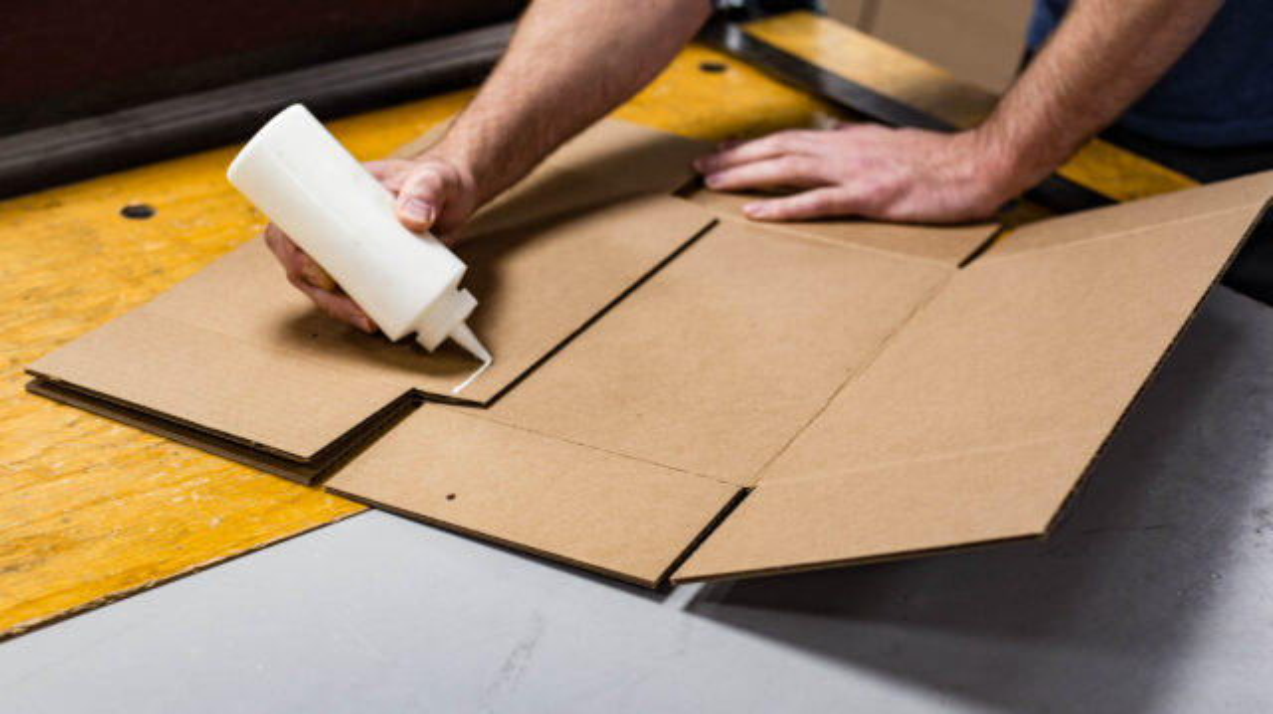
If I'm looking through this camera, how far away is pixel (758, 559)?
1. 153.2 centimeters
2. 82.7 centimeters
2.

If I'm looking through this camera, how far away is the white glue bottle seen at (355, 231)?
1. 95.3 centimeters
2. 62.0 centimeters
1.

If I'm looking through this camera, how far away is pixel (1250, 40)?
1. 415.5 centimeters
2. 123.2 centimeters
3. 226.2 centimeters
2.

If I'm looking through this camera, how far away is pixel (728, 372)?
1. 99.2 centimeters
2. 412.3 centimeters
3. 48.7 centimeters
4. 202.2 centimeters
1.

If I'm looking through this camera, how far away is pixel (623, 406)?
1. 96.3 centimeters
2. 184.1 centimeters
1.

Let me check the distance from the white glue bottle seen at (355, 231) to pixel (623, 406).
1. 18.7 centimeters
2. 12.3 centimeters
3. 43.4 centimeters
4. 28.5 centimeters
1.

